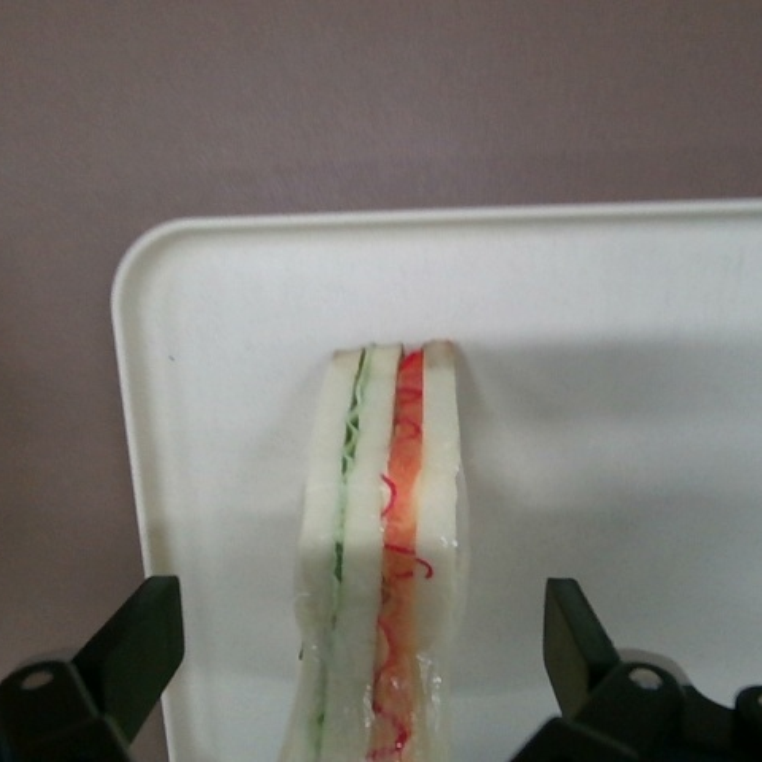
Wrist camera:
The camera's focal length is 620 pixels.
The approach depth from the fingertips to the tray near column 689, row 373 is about 76 millimetres.
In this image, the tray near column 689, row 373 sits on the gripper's right.
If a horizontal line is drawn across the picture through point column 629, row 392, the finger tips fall below it.
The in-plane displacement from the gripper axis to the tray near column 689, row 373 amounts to 117 millimetres to the right and 46 millimetres up.
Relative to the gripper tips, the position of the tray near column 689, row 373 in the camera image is higher.
